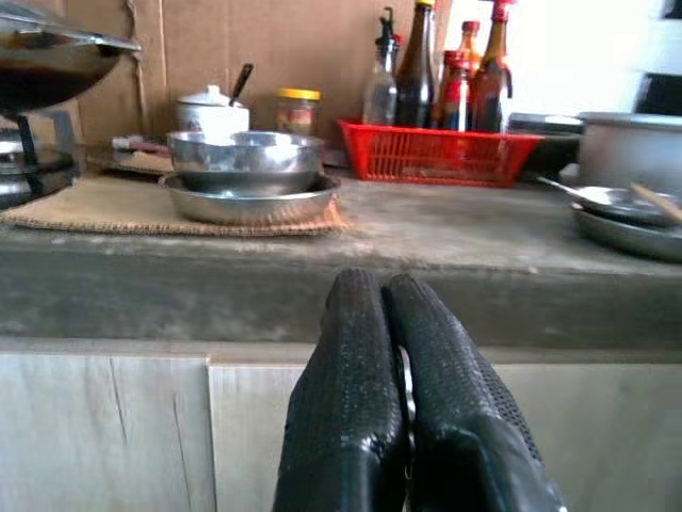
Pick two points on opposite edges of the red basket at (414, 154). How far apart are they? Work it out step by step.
Physical span ~ 27.5 cm
Edges: (348, 149), (524, 163)
Apparent span = sqrt((524 - 348)**2 + (163 - 149)**2) = 177 px
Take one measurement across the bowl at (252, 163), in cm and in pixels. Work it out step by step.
Physical span ~ 13.1 cm
Edges: (173, 163), (321, 163)
Apparent span = 321 - 173 = 148 px
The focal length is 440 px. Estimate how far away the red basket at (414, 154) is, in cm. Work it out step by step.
Distance = focal length * physical span / apparent span = 440 * 27.5 / 177 = 68.4 cm
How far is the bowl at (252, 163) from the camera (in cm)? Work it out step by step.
Distance = focal length * physical span / apparent span = 440 * 13.1 / 148 = 38.9 cm
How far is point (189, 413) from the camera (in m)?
0.378
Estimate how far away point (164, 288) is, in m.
0.332
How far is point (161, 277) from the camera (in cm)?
32.8
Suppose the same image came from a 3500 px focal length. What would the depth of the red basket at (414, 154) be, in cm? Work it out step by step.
Distance = focal length * physical span / apparent span = 3500 * 27.5 / 177 = 543.8 cm
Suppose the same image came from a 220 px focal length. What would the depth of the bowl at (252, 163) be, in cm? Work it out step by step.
Distance = focal length * physical span / apparent span = 220 * 13.1 / 148 = 19.5 cm
